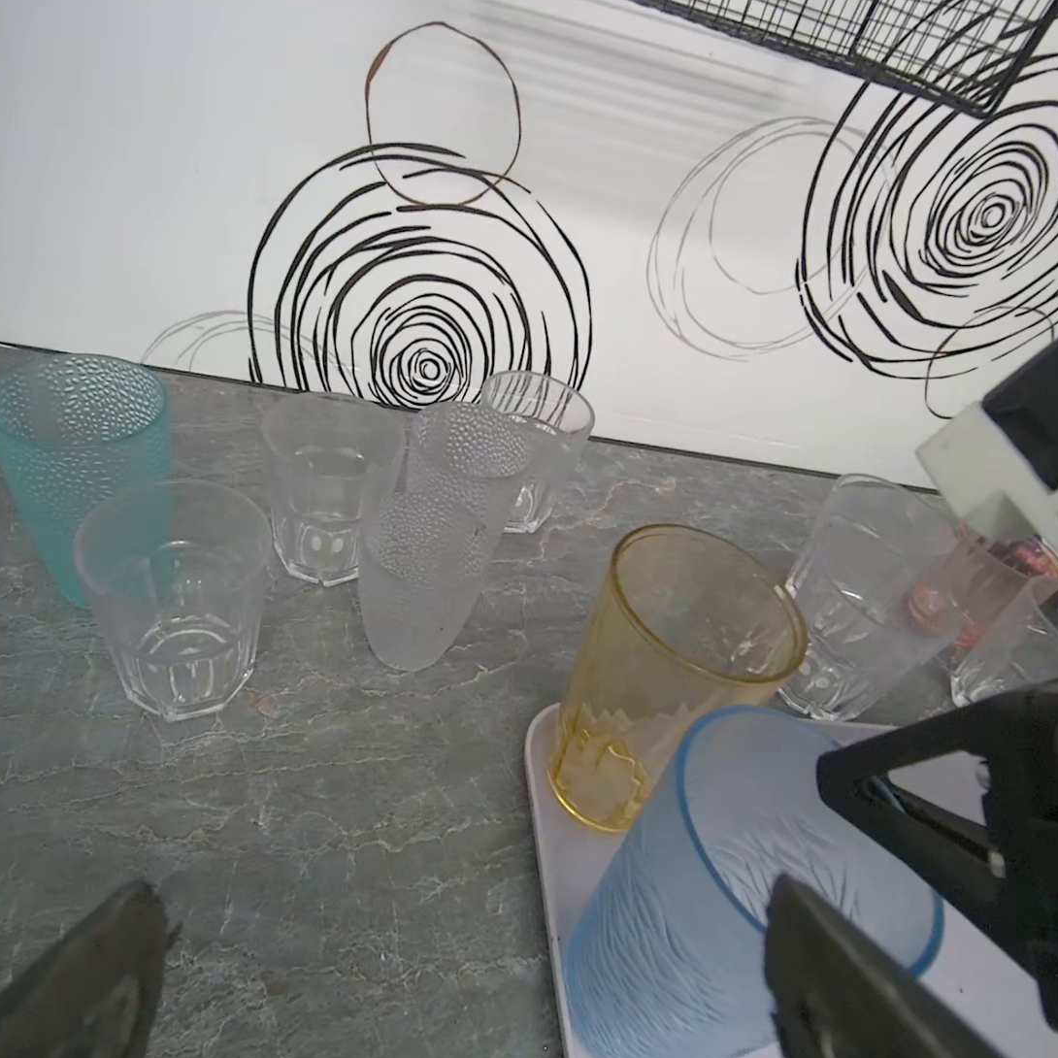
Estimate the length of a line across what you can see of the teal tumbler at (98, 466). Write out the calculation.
True size ≈ 7.8 cm
Edge pixels: (13, 500), (170, 439)
Size in pixels = sqrt((170 - 13)^2 + (500 - 439)^2) = 168 px
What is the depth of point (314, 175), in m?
0.523
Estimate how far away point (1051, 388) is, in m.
0.161
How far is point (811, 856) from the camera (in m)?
0.237
